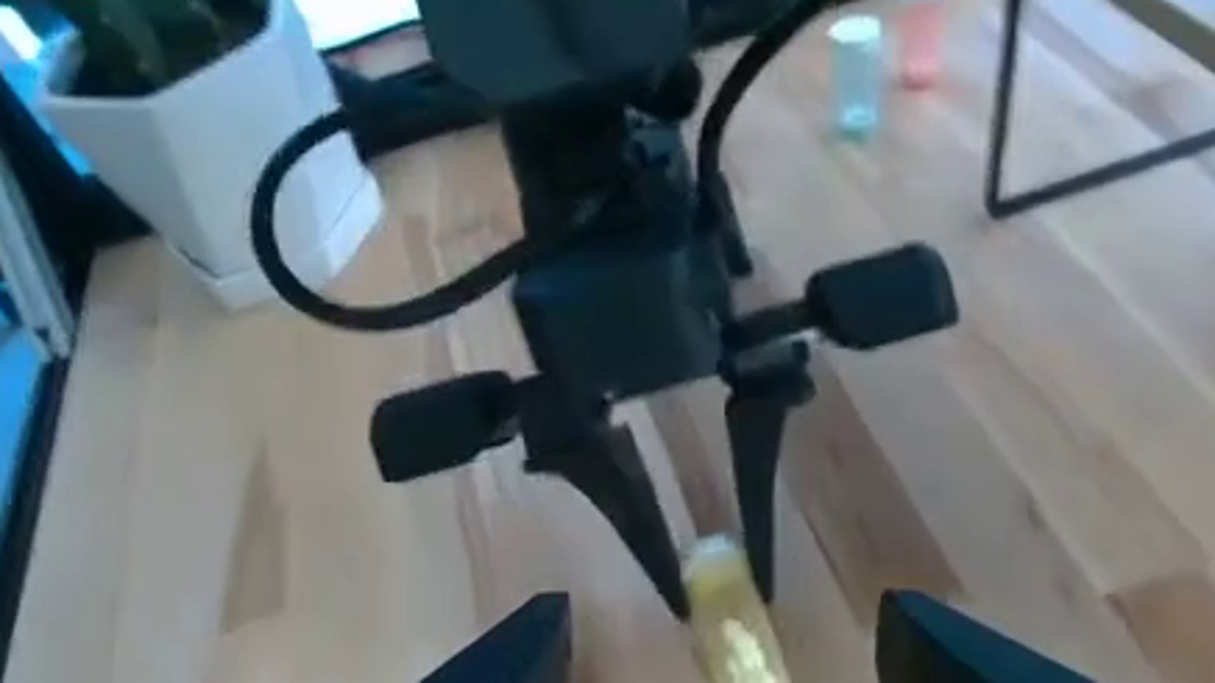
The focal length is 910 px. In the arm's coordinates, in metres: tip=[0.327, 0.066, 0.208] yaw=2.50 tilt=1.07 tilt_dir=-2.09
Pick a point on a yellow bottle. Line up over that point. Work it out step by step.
Yellow bottle: pixel (731, 623)
Spot straight below the gripper: below the picture
Gap right in the picture ≈ -0.022 m
Gap up in the picture ≈ 0.108 m
Picture right, in the arm's axes = (cos(yaw), sin(yaw)) = (cos(2.50), sin(2.50)) = (-0.801, 0.598)
Picture up, in the arm's axes = (-sin(yaw), cos(yaw)) = (-0.598, -0.801)
Move = gap right × picture right + gap up × picture up = -0.022 × (-0.801, 0.598) + 0.108 × (-0.598, -0.801) = (-0.047, -0.100) m
New position = tip + move = (0.327, 0.066) + (-0.047, -0.100) = (0.280, -0.034) m
Length of the move = √((-0.047)² + (-0.100)²) = 0.110 m
Lined up to begin with (within 0.02 m)? 0.110 ≥ 0.02, so no
